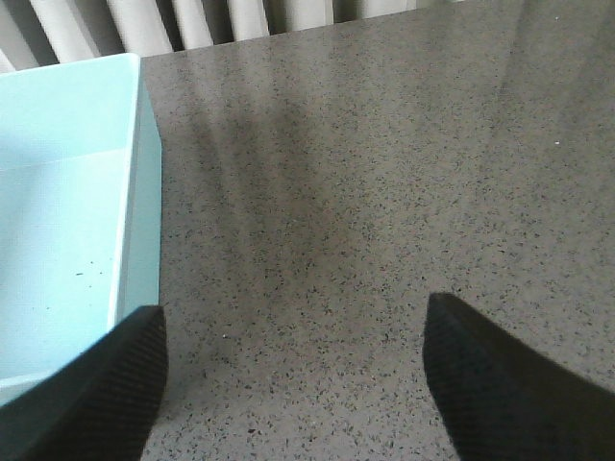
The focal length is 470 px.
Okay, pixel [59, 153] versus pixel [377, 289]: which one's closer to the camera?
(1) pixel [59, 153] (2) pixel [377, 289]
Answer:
(2)
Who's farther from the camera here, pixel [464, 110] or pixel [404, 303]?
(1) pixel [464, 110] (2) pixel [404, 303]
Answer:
(1)
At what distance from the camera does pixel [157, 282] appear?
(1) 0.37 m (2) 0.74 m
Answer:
(1)
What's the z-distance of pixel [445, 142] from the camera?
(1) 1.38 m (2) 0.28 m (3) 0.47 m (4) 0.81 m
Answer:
(3)
